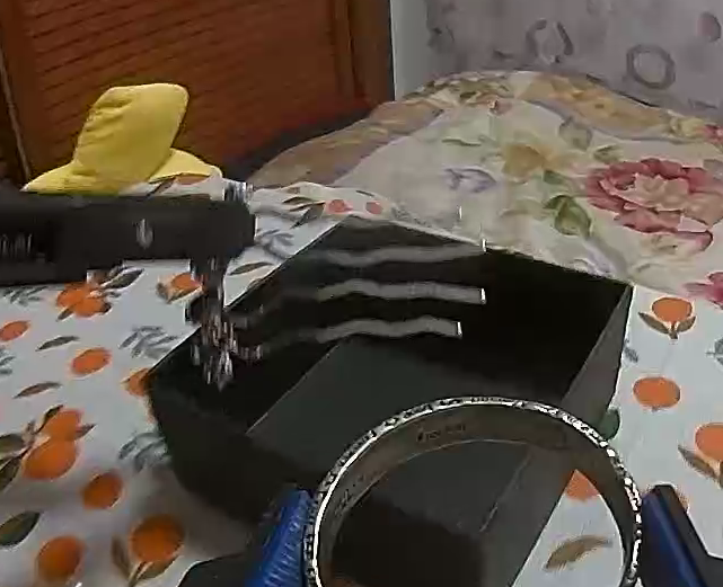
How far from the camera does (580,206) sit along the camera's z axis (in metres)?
1.013

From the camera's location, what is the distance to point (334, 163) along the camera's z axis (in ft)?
3.586

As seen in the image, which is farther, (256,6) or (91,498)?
(256,6)

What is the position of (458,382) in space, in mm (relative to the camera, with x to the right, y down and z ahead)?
(41, 38, 291)

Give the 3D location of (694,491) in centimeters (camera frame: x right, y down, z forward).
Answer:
(12.1, 7.3, 22.6)

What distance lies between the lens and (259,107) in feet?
3.982

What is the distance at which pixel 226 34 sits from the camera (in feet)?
3.603

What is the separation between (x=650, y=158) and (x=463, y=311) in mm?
1022

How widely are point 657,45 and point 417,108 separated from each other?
1025mm

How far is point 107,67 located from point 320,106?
0.517m

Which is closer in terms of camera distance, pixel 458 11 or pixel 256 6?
pixel 256 6

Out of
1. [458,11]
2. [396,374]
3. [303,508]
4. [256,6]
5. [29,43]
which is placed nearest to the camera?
[303,508]

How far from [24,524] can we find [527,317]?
22.2 cm

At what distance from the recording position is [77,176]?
628 millimetres

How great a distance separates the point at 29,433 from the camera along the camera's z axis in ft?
0.965

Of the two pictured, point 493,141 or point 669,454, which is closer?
point 669,454

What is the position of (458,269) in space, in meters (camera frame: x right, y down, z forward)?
(0.039, -0.010, 0.280)

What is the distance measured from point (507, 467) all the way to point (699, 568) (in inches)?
6.40

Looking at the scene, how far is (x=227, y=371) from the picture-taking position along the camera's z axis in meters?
0.227

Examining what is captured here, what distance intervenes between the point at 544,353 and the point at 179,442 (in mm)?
144

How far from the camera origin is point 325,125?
4.295 ft

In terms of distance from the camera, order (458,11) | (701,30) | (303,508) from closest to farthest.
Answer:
1. (303,508)
2. (701,30)
3. (458,11)

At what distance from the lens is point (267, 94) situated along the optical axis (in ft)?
4.006
